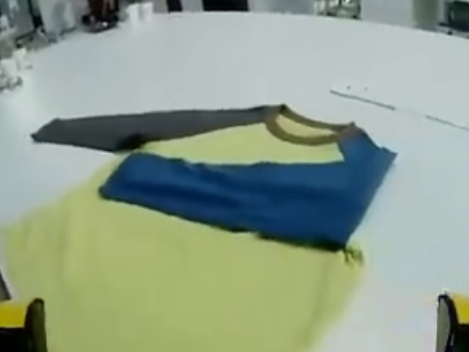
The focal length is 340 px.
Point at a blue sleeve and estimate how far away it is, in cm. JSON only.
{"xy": [288, 201], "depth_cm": 35.0}
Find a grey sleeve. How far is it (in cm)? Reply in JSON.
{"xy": [103, 132], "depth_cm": 55.6}
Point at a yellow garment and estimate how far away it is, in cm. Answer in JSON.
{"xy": [180, 320], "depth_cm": 24.9}
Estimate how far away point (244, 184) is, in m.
0.387
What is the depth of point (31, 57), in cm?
140.5
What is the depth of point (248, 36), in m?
0.993
